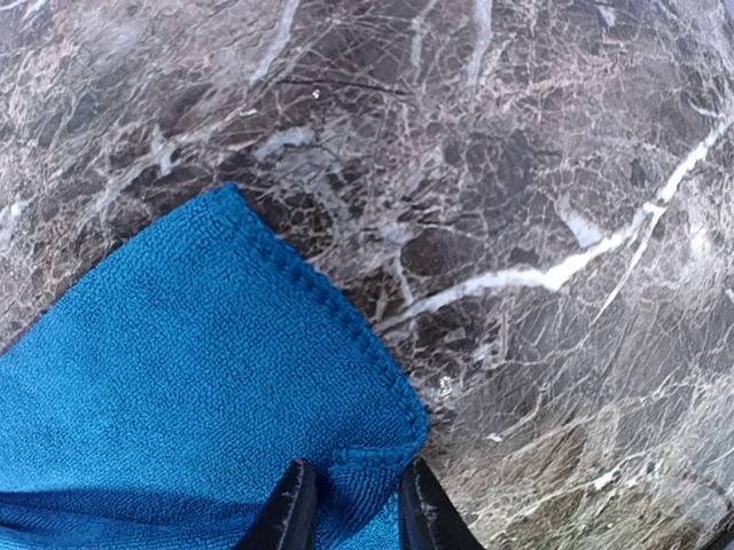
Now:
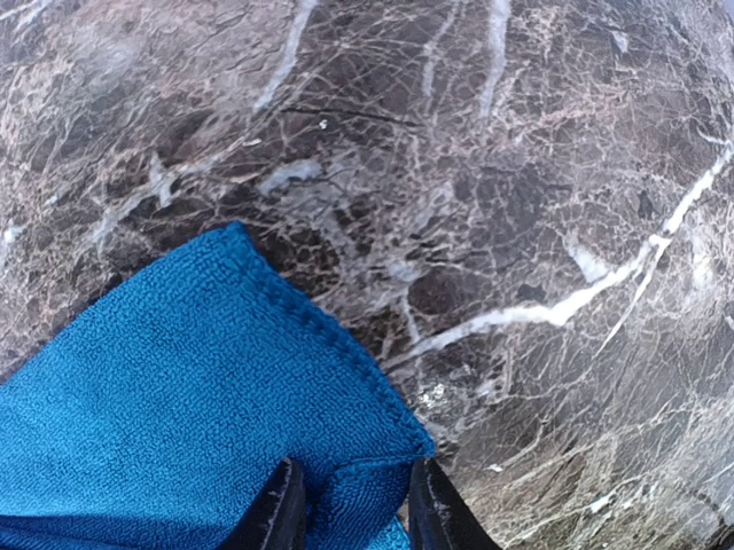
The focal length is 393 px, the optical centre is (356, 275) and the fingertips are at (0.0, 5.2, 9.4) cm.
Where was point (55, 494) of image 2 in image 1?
[53, 465]
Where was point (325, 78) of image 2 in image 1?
[317, 52]
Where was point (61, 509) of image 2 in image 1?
[59, 481]
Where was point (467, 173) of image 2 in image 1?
[456, 138]
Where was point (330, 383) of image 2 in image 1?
[321, 341]
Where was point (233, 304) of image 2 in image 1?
[227, 260]
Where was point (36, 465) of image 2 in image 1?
[34, 436]
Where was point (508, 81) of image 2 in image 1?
[495, 53]
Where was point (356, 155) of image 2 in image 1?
[347, 122]
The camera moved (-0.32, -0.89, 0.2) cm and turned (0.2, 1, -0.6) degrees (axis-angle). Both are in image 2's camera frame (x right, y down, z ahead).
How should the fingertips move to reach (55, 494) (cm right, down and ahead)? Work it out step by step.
Same point in image 1: (53, 465)
Lens distortion: too large to triangulate
Estimated depth ≈ 8.4 cm
Right of the camera ≈ -9.4 cm
Down from the camera ≈ 6.8 cm
From the fingertips = (right, down, depth) − fingertips = (-9.4, 6.8, 8.4) − (0.0, 5.2, 9.4) = (-9.4, 1.6, -1.0) cm
Is that point where the fingertips would close? no
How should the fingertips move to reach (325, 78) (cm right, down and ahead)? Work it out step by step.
Same point in image 1: (317, 52)
Lens distortion: too large to triangulate
Estimated depth ≈ 8.6 cm
Right of the camera ≈ -0.8 cm
Down from the camera ≈ -4.7 cm
From the fingertips = (right, down, depth) − fingertips = (-0.8, -4.7, 8.6) − (0.0, 5.2, 9.4) = (-0.8, -9.9, -0.8) cm
Is that point where the fingertips would close? no
